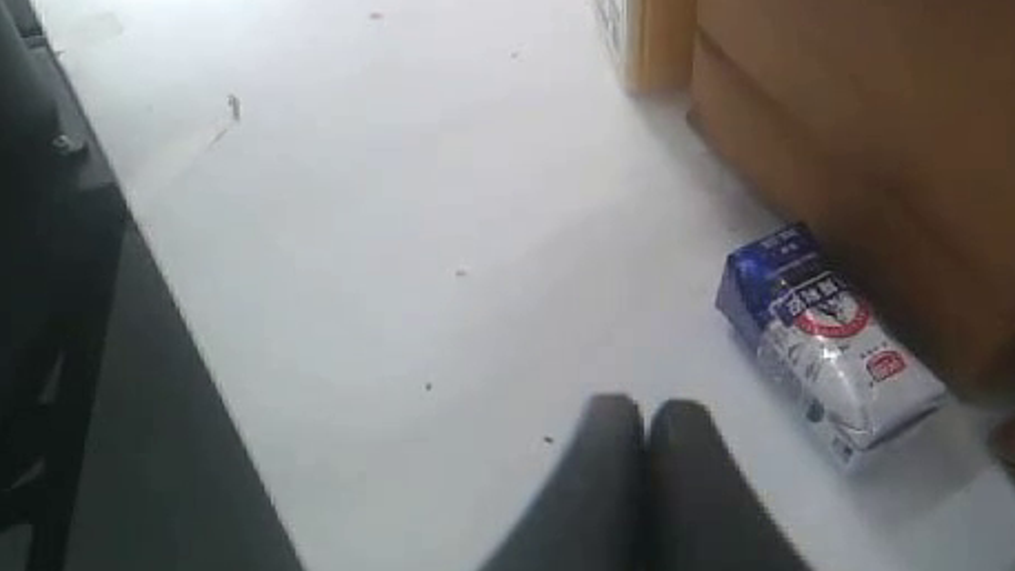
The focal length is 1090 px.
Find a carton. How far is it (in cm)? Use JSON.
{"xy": [829, 361], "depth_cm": 45.7}
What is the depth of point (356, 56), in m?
0.632
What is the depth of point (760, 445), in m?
0.479
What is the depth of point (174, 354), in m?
0.530
